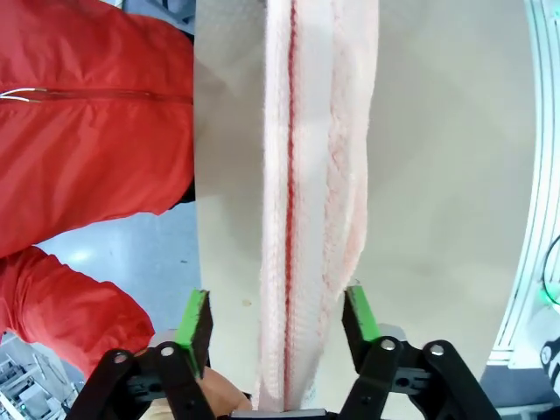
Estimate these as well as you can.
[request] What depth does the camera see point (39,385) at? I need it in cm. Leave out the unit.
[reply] 318.7
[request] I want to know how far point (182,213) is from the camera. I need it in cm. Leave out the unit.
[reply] 166.5
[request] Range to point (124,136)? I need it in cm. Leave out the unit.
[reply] 40.9
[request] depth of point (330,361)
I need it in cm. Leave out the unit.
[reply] 58.5
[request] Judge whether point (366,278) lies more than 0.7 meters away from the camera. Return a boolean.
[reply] False
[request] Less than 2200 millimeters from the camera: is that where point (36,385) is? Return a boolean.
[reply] False
